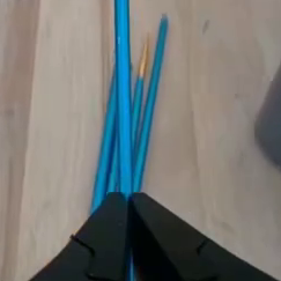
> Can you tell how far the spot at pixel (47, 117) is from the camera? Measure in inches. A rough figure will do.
8
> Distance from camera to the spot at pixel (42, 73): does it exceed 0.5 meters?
No
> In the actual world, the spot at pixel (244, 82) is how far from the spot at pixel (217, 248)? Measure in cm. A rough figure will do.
17
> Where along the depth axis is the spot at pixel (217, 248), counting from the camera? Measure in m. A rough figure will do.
0.07
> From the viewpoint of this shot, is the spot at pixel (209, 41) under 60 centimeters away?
Yes
